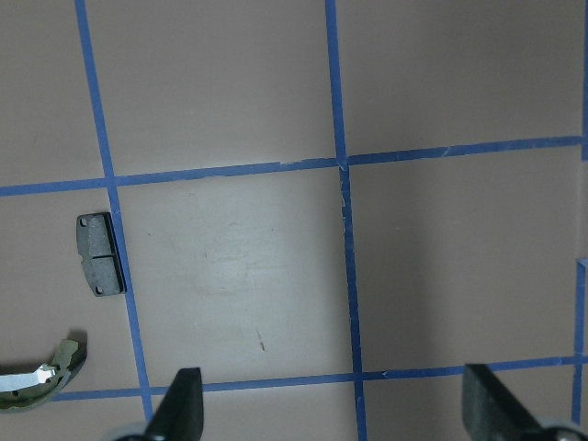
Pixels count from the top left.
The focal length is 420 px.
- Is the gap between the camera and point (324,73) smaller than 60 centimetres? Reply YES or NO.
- YES
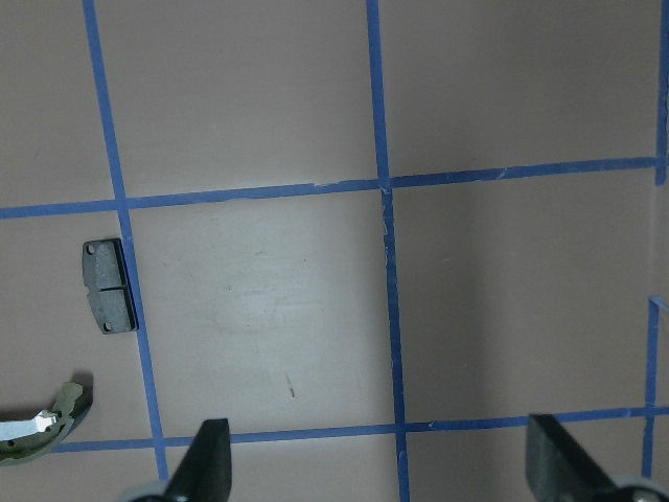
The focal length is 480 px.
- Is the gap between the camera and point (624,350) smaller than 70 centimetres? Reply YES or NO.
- YES
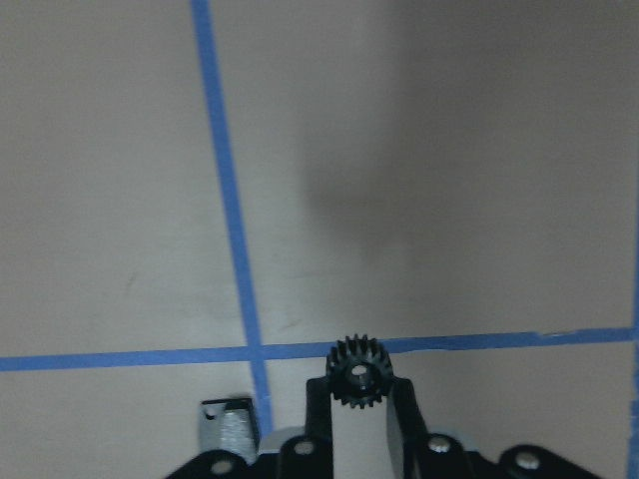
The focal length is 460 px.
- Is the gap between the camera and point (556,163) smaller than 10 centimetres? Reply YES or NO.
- NO
